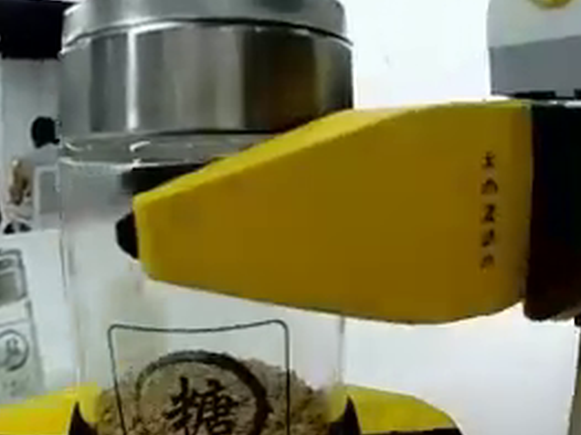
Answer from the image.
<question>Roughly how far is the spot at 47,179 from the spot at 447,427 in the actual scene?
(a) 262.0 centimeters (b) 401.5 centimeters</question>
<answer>a</answer>
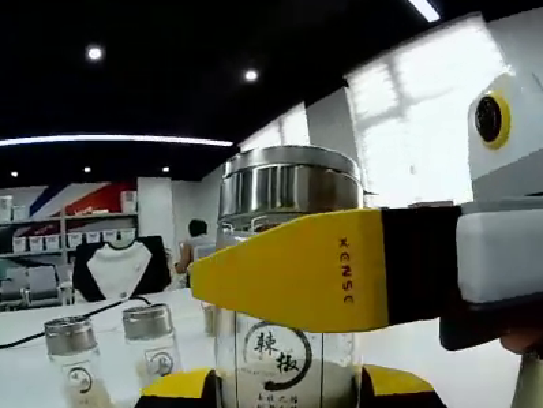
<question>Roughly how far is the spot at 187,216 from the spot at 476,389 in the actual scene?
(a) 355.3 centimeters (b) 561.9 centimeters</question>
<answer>b</answer>
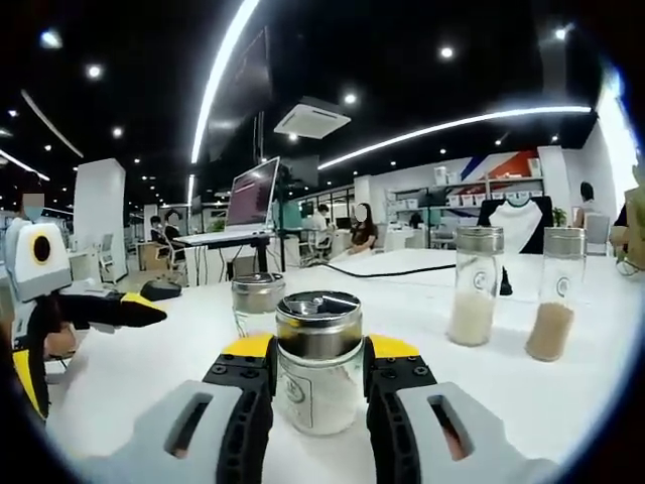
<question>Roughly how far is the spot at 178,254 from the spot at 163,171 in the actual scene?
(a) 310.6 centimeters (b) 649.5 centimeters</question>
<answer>a</answer>
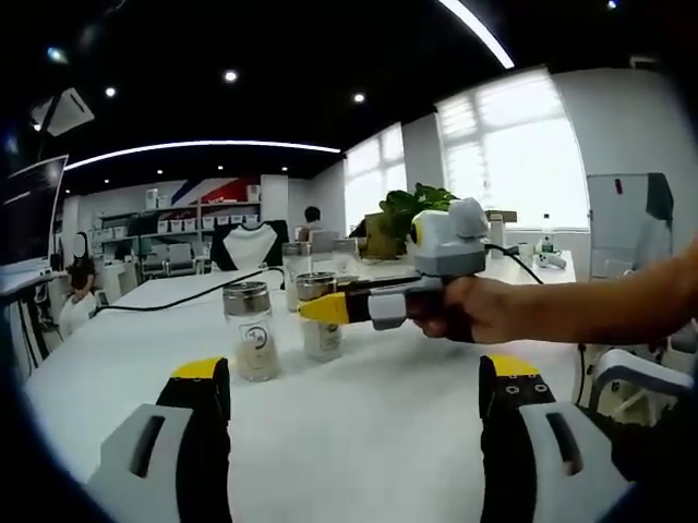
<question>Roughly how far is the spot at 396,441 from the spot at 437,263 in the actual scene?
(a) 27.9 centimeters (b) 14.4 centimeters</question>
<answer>b</answer>
